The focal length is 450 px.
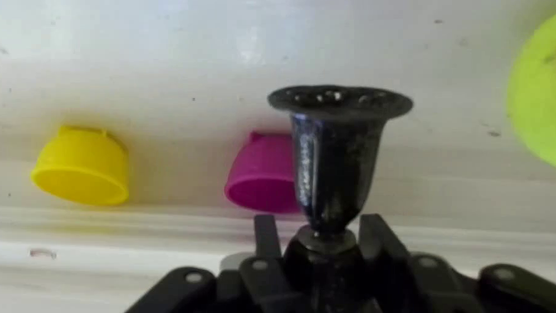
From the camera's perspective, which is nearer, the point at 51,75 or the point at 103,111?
the point at 51,75

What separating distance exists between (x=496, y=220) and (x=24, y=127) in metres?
0.306

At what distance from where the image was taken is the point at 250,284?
115 millimetres

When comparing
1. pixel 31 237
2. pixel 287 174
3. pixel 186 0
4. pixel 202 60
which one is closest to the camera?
pixel 186 0

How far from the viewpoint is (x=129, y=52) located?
21.4 centimetres

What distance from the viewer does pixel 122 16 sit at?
19.2 centimetres

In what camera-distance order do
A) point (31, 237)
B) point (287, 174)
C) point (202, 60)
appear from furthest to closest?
point (31, 237) → point (287, 174) → point (202, 60)

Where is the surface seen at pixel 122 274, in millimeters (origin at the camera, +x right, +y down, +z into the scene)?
(-119, 90, 329)

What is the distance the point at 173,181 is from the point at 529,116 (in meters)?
0.222

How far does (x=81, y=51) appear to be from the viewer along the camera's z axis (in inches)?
8.42

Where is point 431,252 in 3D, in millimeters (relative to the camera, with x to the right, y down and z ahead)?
(89, 56, 267)

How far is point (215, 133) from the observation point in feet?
0.916

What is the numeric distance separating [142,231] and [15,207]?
94 mm

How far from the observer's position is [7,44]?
211 mm

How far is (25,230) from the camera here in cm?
27.6

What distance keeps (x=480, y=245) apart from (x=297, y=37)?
167 millimetres

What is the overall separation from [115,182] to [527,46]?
0.714 feet

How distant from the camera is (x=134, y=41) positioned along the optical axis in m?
0.207

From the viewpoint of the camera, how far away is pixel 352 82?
0.746 feet

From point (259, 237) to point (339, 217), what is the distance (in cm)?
2.9

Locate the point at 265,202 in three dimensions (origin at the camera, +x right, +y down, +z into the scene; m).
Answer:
(-0.008, 0.030, 0.288)

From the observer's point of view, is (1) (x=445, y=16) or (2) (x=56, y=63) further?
(2) (x=56, y=63)
